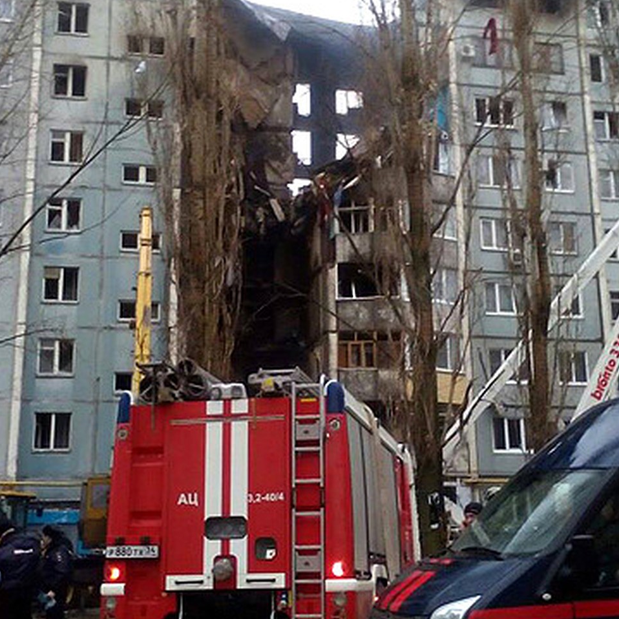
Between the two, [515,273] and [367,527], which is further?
[515,273]

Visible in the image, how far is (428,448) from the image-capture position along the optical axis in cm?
1456

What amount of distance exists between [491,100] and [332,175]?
16307 mm

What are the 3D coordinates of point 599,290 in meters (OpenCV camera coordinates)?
(11.26, -0.74, 39.29)

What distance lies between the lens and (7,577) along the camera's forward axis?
35.6ft

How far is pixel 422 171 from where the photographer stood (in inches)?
606

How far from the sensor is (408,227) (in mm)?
15352

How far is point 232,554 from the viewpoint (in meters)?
8.94

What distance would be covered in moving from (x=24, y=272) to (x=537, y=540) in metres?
31.5

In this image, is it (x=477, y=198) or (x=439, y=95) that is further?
(x=477, y=198)

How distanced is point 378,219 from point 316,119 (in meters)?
18.1

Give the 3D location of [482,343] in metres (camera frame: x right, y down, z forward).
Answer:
(6.35, 1.25, 37.31)

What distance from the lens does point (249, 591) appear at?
8.92 m

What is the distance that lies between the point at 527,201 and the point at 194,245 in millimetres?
6354

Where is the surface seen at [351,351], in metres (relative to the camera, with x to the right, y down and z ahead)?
(1.44, 1.46, 35.02)

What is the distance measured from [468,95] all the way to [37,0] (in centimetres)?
2822

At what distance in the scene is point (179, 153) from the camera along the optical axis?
17860mm

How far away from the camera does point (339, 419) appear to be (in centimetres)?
912

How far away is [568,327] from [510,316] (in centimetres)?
463

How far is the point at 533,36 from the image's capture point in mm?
19810

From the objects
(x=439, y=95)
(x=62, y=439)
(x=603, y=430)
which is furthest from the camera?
(x=62, y=439)

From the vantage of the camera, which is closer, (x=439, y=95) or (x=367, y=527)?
(x=367, y=527)

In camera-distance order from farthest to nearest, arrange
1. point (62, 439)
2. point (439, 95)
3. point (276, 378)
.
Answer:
point (62, 439) → point (439, 95) → point (276, 378)
